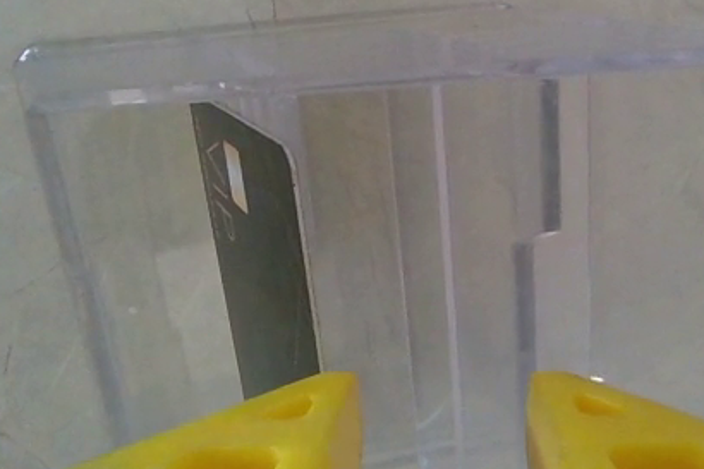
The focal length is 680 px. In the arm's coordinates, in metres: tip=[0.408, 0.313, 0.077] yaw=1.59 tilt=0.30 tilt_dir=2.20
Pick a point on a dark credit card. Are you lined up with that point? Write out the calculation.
Dark credit card: at (256, 255)
Going straight down, the gripper lands at: (375, 238)
Gap right in the picture ≈ -0.025 m
Gap up in the picture ≈ 0.005 m, ignoring height (the point only appears below the landing spot because of the viewpoint)
Picture right, in the arm's axes = (cos(yaw), sin(yaw)) = (cos(1.59), sin(1.59)) = (-0.019, 1.000)
Picture up, in the arm's axes = (-sin(yaw), cos(yaw)) = (-1.000, -0.019)
Move = gap right × picture right + gap up × picture up = -0.025 × (-0.019, 1.000) + 0.005 × (-1.000, -0.019) = (-0.005, -0.025) m
Goal = tip + move = (0.408, 0.313) + (-0.005, -0.025) = (0.403, 0.288) m
Length of the move = √((-0.005)² + (-0.025)²) = 0.025 m
Lined up (within 0.02 m)? 0.025 ≥ 0.02, so no
